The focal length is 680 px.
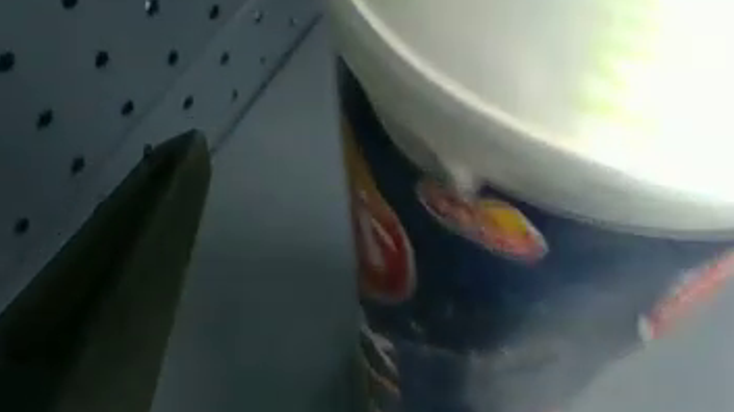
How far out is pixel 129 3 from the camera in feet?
0.75

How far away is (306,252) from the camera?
0.910ft

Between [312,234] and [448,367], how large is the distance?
0.535 ft

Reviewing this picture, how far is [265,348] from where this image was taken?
0.850 ft

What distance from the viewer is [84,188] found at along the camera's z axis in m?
0.24

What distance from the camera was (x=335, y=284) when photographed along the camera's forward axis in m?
0.27

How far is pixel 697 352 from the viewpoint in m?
0.25

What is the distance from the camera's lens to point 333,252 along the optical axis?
27.7 cm

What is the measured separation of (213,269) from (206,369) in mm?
40

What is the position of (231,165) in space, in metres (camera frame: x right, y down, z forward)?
(-0.057, -0.017, 0.300)

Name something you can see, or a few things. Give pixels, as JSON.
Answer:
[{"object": "blue can", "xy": [510, 321]}]

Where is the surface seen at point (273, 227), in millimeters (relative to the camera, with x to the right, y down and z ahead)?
(-37, 9, 284)

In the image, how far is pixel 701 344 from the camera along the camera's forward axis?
0.835ft
